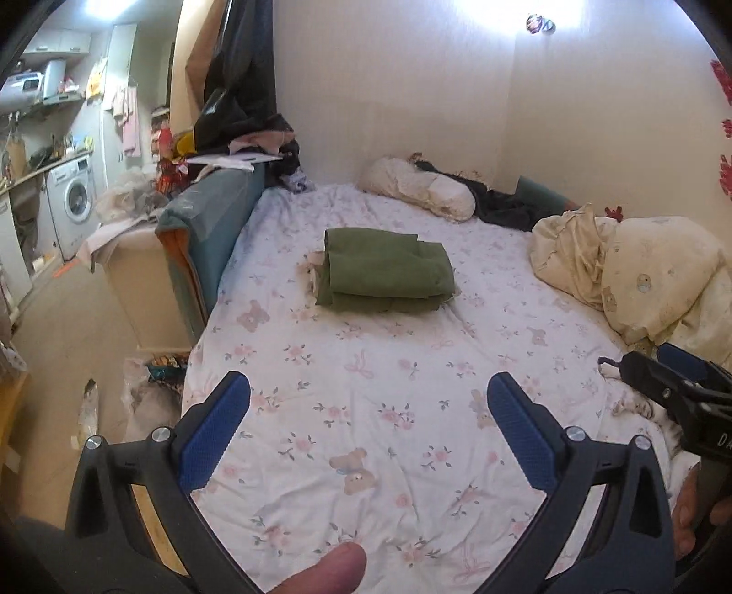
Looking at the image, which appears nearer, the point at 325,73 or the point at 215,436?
the point at 215,436

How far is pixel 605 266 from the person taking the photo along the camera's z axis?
606 millimetres

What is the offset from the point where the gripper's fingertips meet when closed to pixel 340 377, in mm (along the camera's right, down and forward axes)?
(-41, 95, 294)

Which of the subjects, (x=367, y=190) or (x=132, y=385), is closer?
(x=132, y=385)

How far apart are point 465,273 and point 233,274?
1.963 feet

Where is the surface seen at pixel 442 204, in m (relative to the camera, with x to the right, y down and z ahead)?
(0.340, -0.405, 1.192)

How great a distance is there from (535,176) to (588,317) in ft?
3.77

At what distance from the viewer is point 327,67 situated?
1.16 m

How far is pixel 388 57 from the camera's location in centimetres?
118.4

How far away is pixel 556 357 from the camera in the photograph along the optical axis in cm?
49.8

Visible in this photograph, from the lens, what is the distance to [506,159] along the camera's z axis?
63.38 inches

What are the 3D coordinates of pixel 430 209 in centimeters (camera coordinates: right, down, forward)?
(29.2, -38.8, 123.0)

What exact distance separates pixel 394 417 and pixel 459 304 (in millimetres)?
336

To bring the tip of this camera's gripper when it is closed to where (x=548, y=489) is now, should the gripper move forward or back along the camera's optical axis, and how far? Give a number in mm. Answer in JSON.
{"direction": "back", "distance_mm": 77}

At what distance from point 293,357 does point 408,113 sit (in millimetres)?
1589

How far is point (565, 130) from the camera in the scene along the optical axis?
1.07 metres

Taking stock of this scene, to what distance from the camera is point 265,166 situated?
111.3cm

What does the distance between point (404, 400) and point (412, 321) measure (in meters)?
0.19

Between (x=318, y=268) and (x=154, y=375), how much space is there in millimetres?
606

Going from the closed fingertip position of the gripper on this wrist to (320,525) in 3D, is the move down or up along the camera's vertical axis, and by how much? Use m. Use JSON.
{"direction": "down", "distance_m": 0.222}

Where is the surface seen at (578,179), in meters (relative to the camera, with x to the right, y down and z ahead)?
(1.107, -0.602, 1.077)

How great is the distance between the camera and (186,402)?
1.068 feet

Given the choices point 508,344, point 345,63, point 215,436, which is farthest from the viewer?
point 345,63

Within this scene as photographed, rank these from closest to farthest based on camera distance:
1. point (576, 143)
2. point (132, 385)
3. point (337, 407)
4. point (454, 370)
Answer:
point (337, 407)
point (454, 370)
point (132, 385)
point (576, 143)

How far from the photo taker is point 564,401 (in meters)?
0.40

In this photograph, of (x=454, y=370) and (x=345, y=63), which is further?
(x=345, y=63)

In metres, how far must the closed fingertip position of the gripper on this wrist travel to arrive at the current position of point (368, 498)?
0.25
